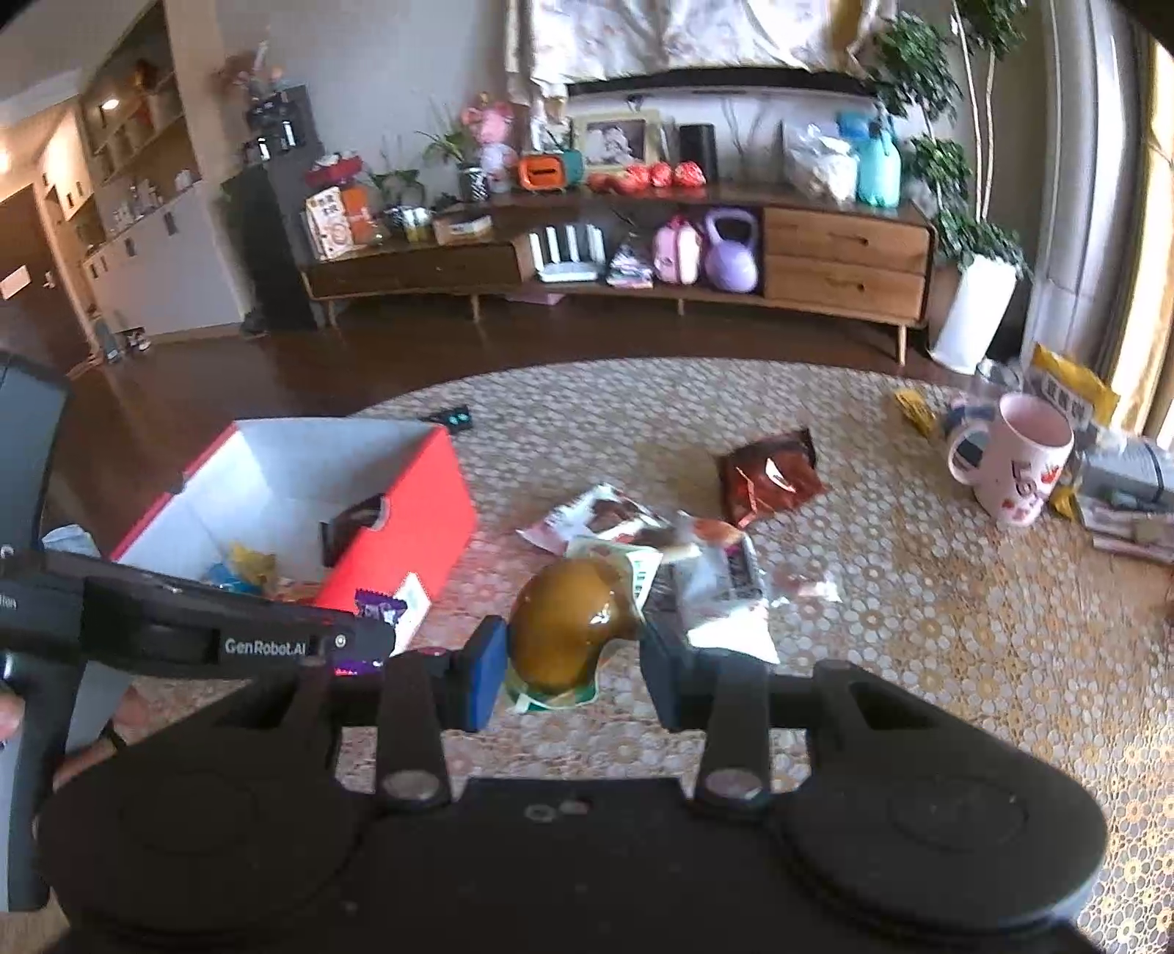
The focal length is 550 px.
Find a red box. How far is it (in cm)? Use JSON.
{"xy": [266, 481], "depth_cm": 55.1}
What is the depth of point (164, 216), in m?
2.26
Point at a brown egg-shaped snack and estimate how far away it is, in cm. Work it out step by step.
Location: (572, 607)
Endpoints: (519, 676), (614, 569)
Apparent size = sqrt((614 - 519)^2 + (676 - 569)^2) = 143 px
Physical size: about 3.7 cm
Distance from the camera = focal length * physical size / apparent size = 550 * 3.7 / 143 = 14.2 cm
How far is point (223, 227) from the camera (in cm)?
226.6
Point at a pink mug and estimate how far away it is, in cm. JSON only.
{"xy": [1021, 455], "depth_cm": 34.1}
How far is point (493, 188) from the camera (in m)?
1.82
